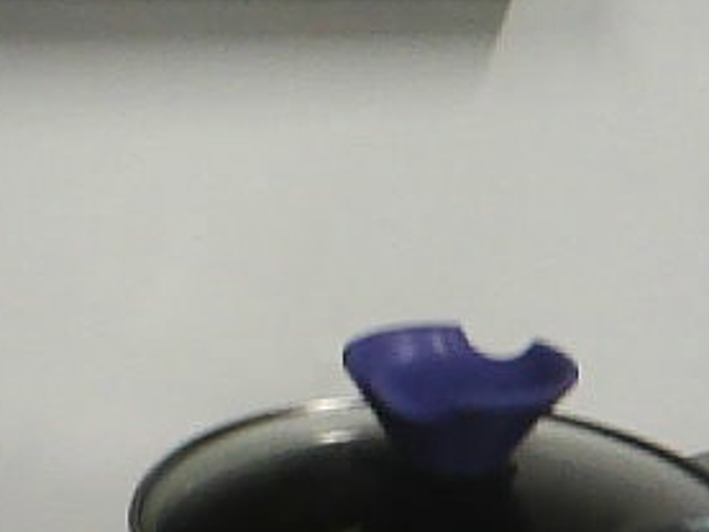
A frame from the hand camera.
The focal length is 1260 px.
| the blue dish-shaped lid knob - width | 4.7 cm |
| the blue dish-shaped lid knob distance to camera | 31.1 cm |
